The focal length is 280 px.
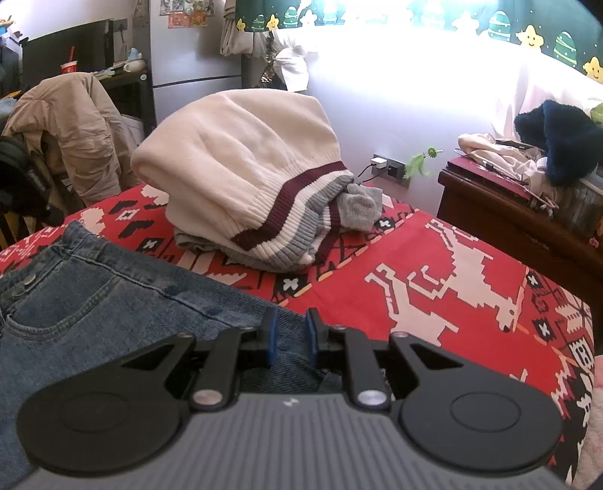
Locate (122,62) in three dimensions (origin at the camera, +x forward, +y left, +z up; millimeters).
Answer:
(994, 860, 951)

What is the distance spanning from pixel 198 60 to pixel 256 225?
1358 millimetres

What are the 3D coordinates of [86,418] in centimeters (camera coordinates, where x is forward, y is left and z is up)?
(3.8, 4.3, -3.5)

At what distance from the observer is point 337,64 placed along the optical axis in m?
0.914

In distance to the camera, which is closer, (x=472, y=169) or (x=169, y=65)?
(x=472, y=169)

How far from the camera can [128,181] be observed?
0.839m

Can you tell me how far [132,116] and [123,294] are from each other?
1329 mm

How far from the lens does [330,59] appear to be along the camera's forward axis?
0.922 metres

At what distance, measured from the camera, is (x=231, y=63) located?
1222 mm

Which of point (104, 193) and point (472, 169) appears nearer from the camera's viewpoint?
point (472, 169)

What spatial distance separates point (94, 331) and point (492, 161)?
68.1cm

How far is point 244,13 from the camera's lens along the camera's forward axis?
855mm

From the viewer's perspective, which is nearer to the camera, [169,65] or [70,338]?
[70,338]

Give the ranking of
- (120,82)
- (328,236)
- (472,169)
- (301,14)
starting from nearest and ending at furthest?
(328,236) < (472,169) < (301,14) < (120,82)

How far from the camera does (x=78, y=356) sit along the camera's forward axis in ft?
0.409

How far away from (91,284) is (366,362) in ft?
0.678

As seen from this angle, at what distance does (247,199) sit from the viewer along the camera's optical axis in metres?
0.198

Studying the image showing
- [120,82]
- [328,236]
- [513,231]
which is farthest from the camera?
[120,82]

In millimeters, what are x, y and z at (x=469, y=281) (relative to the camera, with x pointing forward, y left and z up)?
(199, -150, -28)

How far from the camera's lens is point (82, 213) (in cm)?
29.5

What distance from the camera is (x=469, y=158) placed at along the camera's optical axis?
50.8 cm

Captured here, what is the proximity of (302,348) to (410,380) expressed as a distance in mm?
82

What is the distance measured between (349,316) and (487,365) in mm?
102
